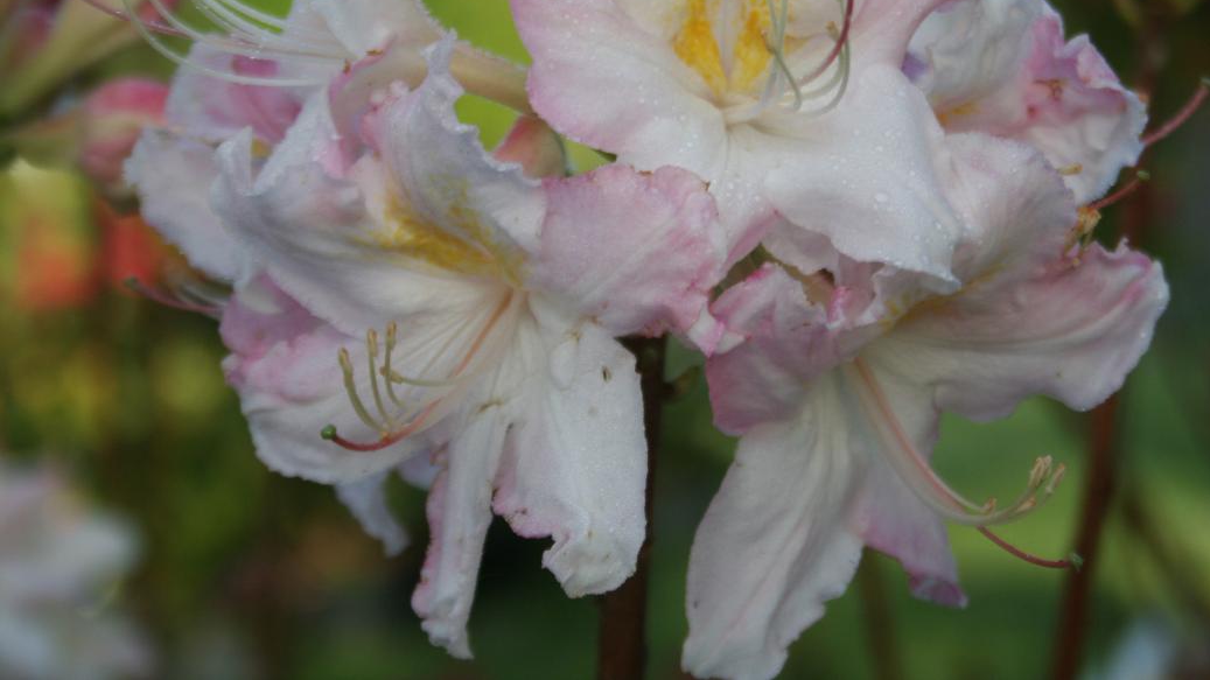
Based on the photo, the length of the white petal at column 1033, row 335 is estimated at 3.9 cm.
In camera coordinates, the ruffled petal at column 384, row 212 has a depth of 31.8 cm.
